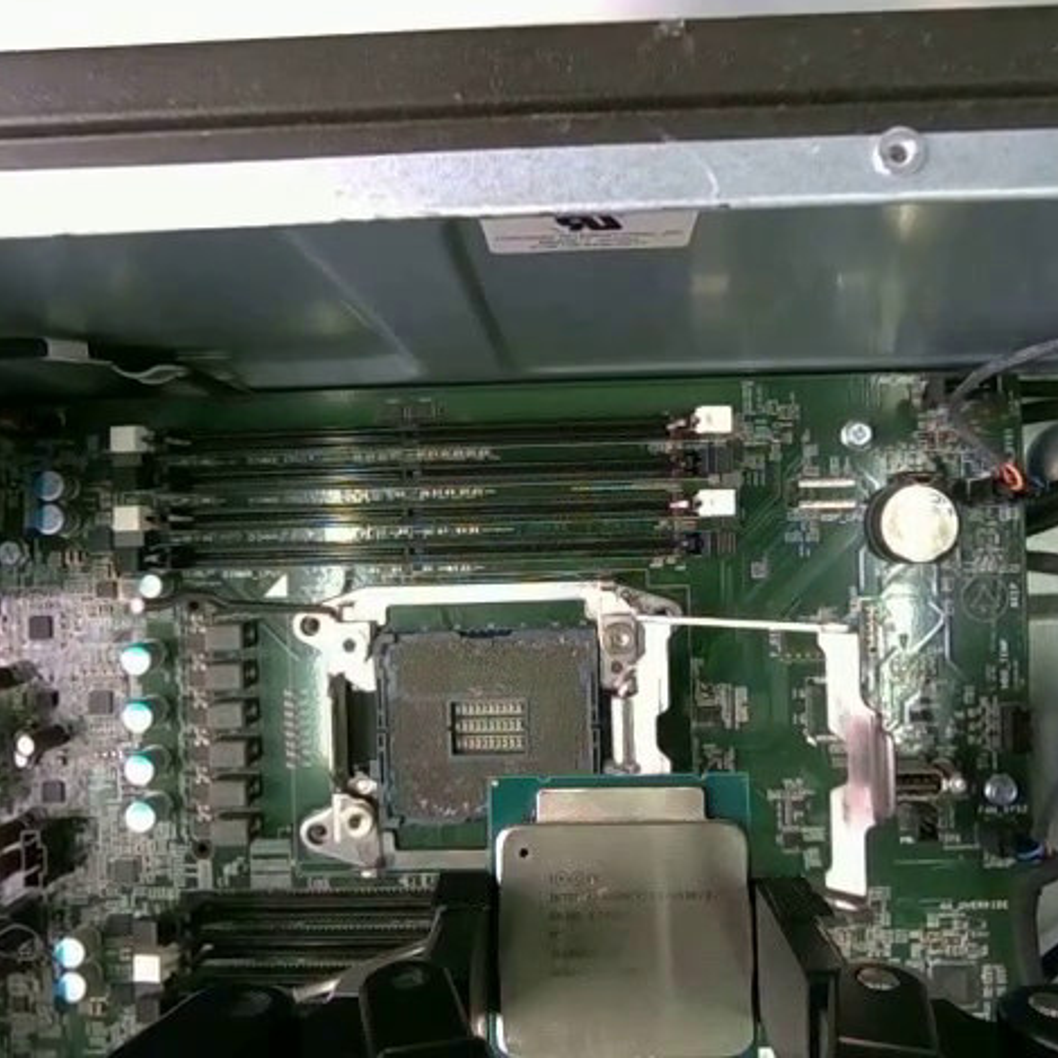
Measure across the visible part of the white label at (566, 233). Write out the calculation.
Physical size ≈ 3.0 cm
Opposite edges: (486, 236), (693, 229)
Apparent size = √((693 − 486)² + (236 − 229)²) = 207 px
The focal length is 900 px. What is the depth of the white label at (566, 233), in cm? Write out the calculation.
Depth = focal length × physical size ÷ apparent size = 900 × 3.0 ÷ 207 = 13.0 cm
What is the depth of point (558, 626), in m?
0.235
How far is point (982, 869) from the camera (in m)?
0.234
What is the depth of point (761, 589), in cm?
23.6
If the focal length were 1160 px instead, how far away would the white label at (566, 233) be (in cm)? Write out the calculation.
Depth = focal length × physical size ÷ apparent size = 1160 × 3.0 ÷ 207 = 16.8 cm
